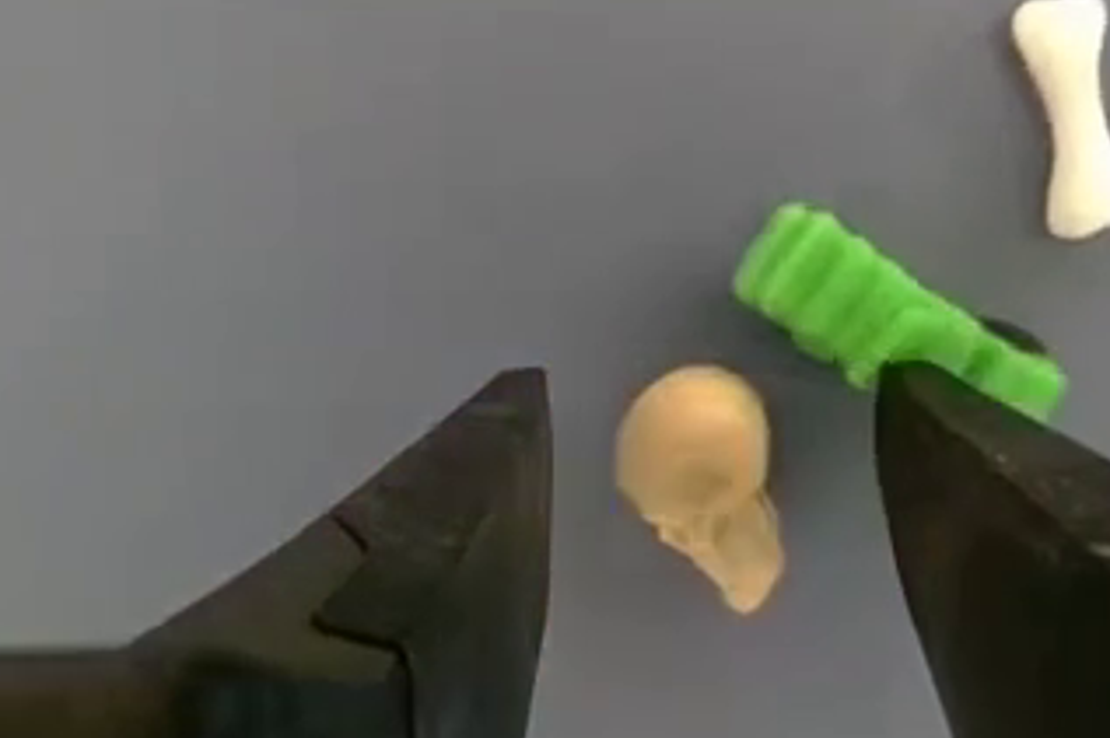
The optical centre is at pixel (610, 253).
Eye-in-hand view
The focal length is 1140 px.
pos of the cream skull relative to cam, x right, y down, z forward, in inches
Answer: 0.4, 0.9, 4.4
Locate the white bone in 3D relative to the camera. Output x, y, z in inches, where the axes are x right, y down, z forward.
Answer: 2.0, -0.5, 4.7
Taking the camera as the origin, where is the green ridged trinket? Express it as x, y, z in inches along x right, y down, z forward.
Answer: 1.0, 0.2, 4.3
